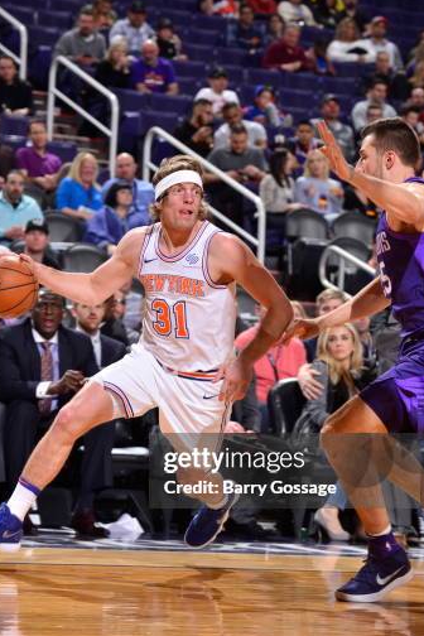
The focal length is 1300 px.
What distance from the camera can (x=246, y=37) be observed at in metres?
17.2

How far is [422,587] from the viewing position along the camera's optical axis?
604 centimetres

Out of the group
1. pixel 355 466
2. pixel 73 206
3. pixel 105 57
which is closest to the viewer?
pixel 355 466

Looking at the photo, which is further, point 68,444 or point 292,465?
point 292,465

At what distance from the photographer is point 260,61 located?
55.7 feet

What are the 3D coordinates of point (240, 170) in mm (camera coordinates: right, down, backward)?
(289, -1497, -13265)

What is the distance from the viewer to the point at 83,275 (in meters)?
6.03

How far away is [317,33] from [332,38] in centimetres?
26

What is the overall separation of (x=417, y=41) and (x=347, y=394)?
12.2m

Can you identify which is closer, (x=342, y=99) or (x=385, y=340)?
(x=385, y=340)

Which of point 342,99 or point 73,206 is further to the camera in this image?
point 342,99

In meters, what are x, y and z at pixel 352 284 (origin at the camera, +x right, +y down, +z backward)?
(1.31, -0.31, -12.14)

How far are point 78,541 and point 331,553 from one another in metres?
1.43

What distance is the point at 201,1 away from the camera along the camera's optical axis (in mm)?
17456

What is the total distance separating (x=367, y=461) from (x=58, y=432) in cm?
137

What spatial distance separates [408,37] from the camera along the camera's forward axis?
64.6ft

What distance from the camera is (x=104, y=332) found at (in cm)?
911

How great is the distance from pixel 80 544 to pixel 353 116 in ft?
32.1

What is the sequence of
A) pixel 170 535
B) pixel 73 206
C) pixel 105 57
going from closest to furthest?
pixel 170 535 < pixel 73 206 < pixel 105 57

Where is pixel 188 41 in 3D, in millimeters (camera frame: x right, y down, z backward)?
(-300, -3552, -16739)

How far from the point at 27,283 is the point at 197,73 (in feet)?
34.3

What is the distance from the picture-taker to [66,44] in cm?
1420

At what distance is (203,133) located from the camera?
43.7ft
